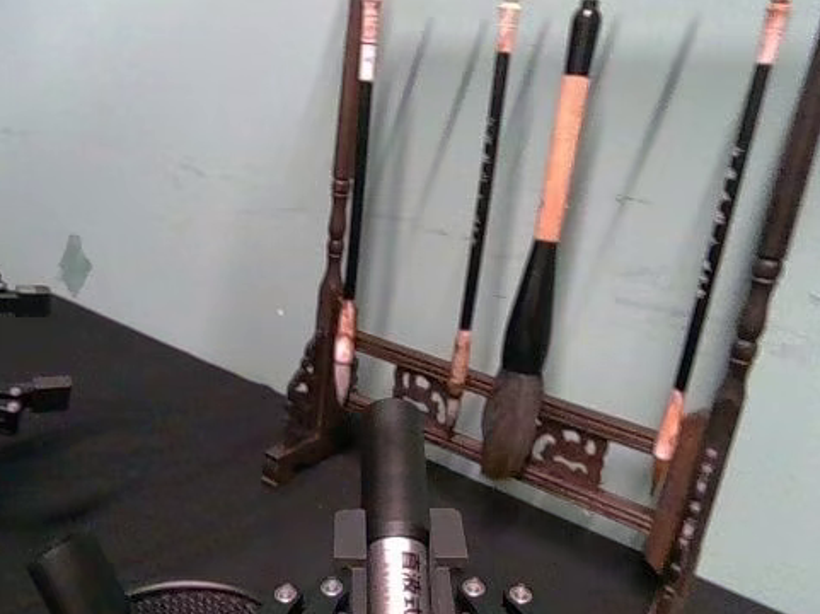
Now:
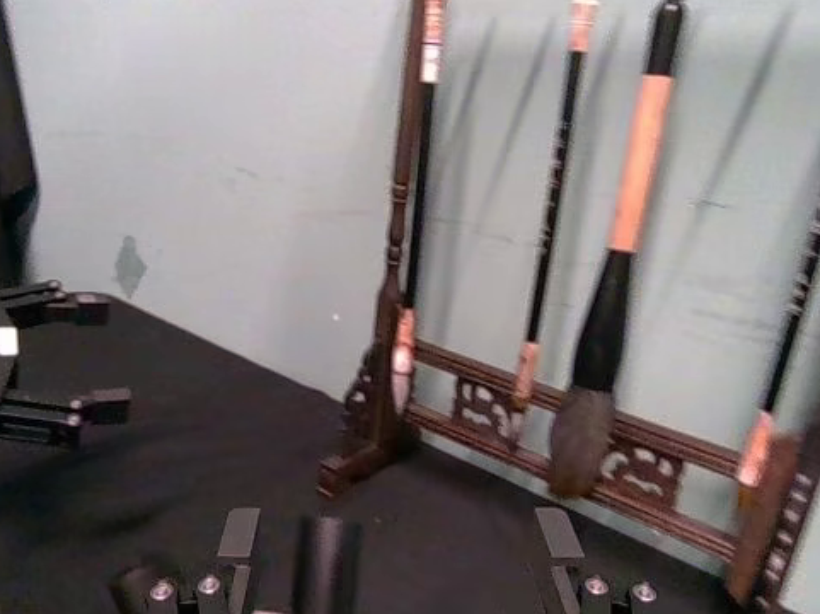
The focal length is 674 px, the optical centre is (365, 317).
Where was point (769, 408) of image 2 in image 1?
[681, 387]
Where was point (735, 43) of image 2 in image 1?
[648, 48]
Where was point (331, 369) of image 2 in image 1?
[275, 363]
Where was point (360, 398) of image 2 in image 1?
[303, 388]
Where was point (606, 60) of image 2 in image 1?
[532, 62]
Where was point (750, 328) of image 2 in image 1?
[666, 315]
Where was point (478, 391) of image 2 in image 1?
[416, 379]
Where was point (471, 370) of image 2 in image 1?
[409, 360]
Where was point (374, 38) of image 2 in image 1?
[315, 39]
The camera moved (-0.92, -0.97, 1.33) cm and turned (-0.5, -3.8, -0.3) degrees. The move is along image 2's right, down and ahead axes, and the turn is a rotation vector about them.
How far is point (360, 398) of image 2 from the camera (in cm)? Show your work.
Match in image 1: (303, 388)
Lens distortion: small
Without the rotation = (303, 388) rotated by (0.5, 3.8, 0.3) degrees = (348, 382)
Shift in y = 382 - 398 = -16 px
Pixels from centre = 382 - 317 = 65 px
Depth = (focal length · move down - pixels from centre · move ahead) / shift = (674 · (-0.97) - 65 · 1.33) / (-16) = (-653.78 - 86.45) / (-16) = -740.23 / (-16) = 46.3 cm
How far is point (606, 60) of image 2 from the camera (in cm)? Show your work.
Match in image 1: (532, 62)
Lens distortion: small
Without the rotation = (532, 62) rotated by (0.5, 3.8, 0.3) degrees = (582, 51)
Shift in x = 582 - 606 = -24 px
Pixels from centre = 582 - 365 = 217 px
Depth = (focal length · move right - pixels from centre · move ahead) / shift = (674 · (-0.92) - 217 · 1.33) / (-24) = (-620.08 - 288.61) / (-24) = -908.69 / (-24) = 37.9 cm
